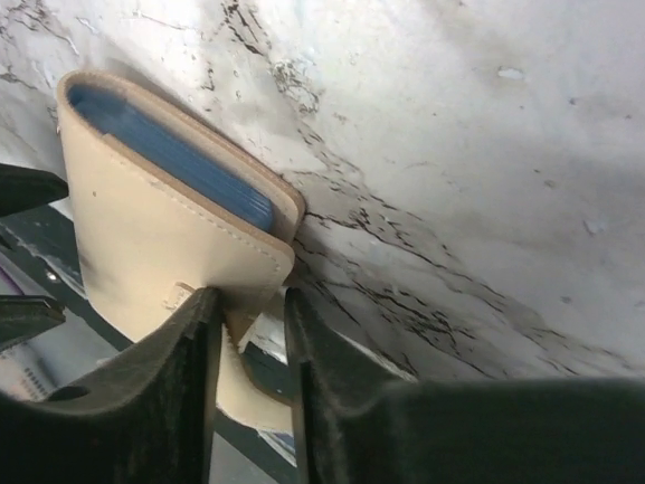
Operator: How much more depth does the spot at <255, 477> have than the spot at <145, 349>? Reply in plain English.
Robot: Relative to the spot at <145, 349>, the spot at <255, 477> is further back by 20.4 centimeters.
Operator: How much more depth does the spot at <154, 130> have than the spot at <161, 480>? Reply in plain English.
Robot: Relative to the spot at <161, 480>, the spot at <154, 130> is further back by 5.9 centimeters.
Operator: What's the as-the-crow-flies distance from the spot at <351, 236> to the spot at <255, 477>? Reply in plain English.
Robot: The estimated distance from the spot at <255, 477> to the spot at <351, 236> is 23.3 centimeters.
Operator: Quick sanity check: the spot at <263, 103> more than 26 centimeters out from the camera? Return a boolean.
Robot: False
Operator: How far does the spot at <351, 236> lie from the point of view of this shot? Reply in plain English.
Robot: The z-distance from the camera to the spot at <351, 236> is 11.9 centimeters.
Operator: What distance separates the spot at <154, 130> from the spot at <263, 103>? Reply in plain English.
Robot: A string stretched from the spot at <154, 130> to the spot at <263, 103> would measure 3.5 centimeters.
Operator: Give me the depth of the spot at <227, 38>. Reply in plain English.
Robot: From the viewpoint of this photo, the spot at <227, 38> is 10.5 centimeters away.
